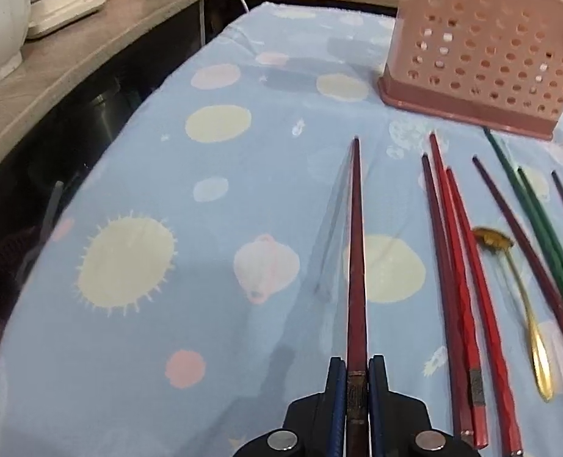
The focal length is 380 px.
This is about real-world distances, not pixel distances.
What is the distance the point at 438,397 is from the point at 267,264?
0.109m

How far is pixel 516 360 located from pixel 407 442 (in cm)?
12.8

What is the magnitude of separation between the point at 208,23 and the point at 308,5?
0.734 feet

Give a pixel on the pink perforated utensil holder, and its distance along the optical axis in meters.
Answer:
(483, 52), 0.253 meters

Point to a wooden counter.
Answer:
(19, 82)

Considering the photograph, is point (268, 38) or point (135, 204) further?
point (268, 38)

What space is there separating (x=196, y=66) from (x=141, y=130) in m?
0.117

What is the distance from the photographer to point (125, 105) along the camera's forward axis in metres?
0.598

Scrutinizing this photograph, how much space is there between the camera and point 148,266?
7.85 inches

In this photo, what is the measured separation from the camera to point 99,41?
1.164 feet

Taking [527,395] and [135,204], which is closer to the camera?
[527,395]

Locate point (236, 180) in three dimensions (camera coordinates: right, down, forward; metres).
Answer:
(-0.030, -0.031, 0.243)

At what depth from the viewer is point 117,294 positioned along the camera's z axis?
7.41 inches

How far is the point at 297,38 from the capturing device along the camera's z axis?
0.413 m

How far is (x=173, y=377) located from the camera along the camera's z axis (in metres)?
0.158

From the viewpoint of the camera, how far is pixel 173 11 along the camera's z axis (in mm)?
454

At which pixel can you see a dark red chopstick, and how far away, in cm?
(357, 263), 17.5 cm

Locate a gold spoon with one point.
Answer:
(523, 299)

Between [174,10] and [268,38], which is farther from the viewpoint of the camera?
[174,10]

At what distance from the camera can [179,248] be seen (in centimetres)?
20.7

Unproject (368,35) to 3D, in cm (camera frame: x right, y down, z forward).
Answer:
(10.2, -25.9, 44.2)
